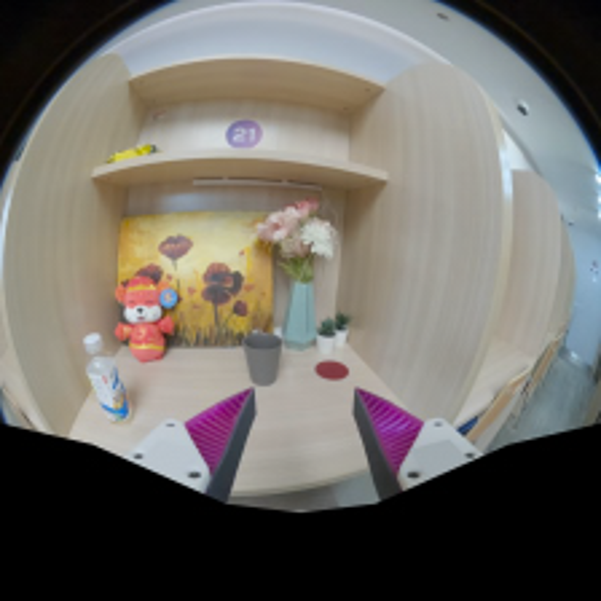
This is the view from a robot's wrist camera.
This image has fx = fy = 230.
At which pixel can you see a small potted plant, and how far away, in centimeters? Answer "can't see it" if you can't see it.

(328, 339), 65.6 cm

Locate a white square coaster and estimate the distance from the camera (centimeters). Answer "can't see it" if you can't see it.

can't see it

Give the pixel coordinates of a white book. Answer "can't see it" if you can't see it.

can't see it

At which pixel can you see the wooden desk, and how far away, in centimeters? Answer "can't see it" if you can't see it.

(291, 430), 38.8 cm

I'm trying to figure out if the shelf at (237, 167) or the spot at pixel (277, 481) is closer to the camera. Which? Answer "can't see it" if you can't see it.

the spot at pixel (277, 481)

